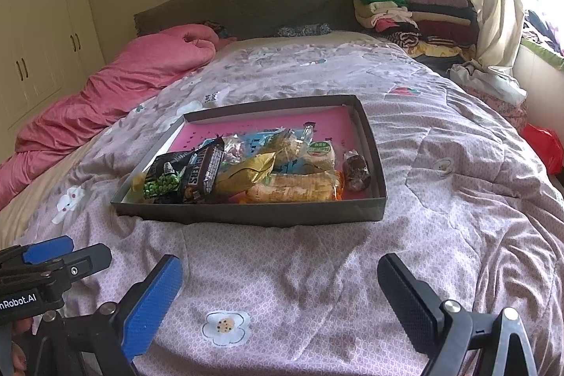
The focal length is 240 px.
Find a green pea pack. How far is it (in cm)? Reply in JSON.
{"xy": [163, 185], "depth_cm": 22.8}
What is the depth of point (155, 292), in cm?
8.0
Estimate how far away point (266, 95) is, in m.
0.49
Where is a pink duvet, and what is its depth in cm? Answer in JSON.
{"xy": [127, 81], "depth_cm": 64.4}
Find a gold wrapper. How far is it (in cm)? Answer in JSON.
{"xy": [245, 173], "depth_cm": 19.1}
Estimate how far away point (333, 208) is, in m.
0.19
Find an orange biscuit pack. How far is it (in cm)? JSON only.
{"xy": [292, 187], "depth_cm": 21.5}
